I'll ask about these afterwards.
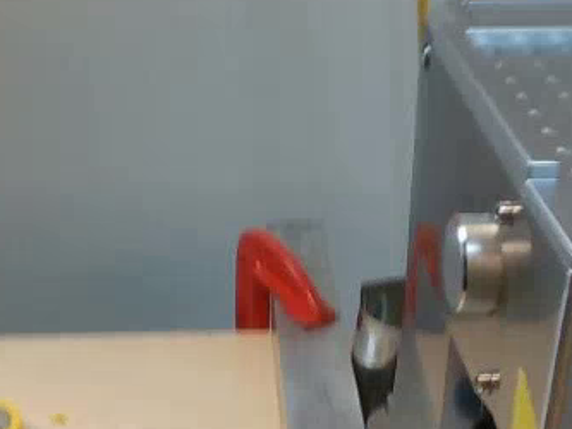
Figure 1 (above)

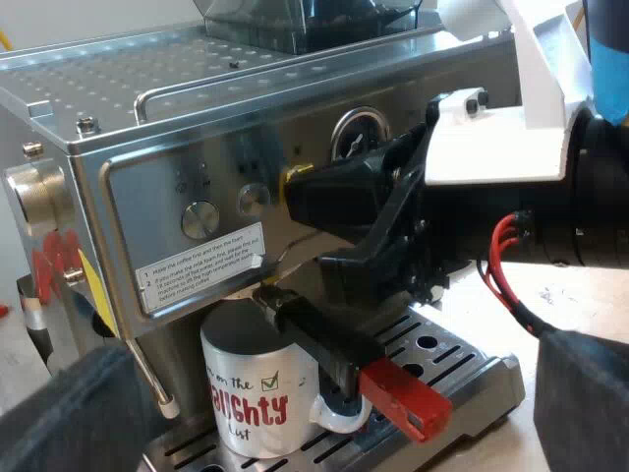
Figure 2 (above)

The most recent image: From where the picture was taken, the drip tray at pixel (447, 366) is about 508 mm away.
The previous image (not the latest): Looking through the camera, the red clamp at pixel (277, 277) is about 785 mm away.
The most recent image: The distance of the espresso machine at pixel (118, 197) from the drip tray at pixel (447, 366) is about 340 mm.
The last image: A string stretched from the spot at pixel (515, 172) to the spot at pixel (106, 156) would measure 166 mm.
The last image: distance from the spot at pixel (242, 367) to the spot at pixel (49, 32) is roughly 722 mm
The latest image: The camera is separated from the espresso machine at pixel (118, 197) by 256 mm.
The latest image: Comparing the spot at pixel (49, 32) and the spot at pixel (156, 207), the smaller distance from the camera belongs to the spot at pixel (156, 207).
